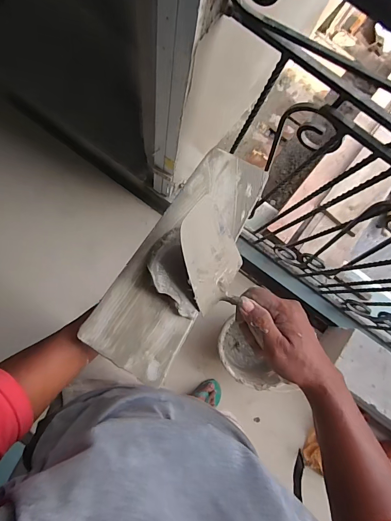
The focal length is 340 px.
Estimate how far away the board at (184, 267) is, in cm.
42.0
